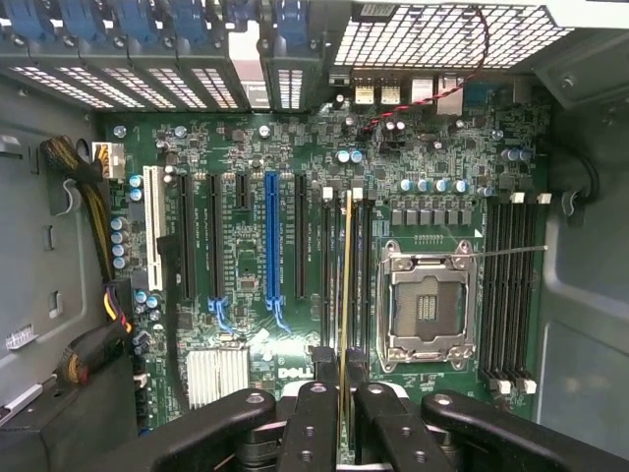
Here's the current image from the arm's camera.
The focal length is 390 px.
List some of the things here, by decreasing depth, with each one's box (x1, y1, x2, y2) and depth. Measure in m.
black memory slot: [479, 204, 497, 381]; 0.303 m
black memory slot: [347, 205, 360, 347]; 0.295 m
black memory slot: [504, 205, 527, 382]; 0.293 m
black memory slot: [515, 205, 542, 379]; 0.293 m
black memory slot: [492, 205, 513, 380]; 0.291 m
black memory slot: [330, 193, 345, 346]; 0.289 m
silver heatsink: [186, 349, 250, 408]; 0.287 m
black memory slot: [360, 200, 372, 376]; 0.287 m
black memory slot: [320, 203, 331, 346]; 0.285 m
green motherboard: [101, 83, 551, 428]; 0.283 m
blue expansion slot: [264, 172, 290, 332]; 0.279 m
black memory slot: [294, 174, 308, 299]; 0.274 m
black expansion slot: [235, 172, 252, 210]; 0.273 m
black memory slot: [178, 175, 196, 300]; 0.272 m
black memory slot: [206, 173, 224, 300]; 0.271 m
white expansion slot: [143, 166, 166, 290]; 0.264 m
black cable bundle: [156, 235, 190, 413]; 0.262 m
black cable bundle: [40, 136, 114, 283]; 0.205 m

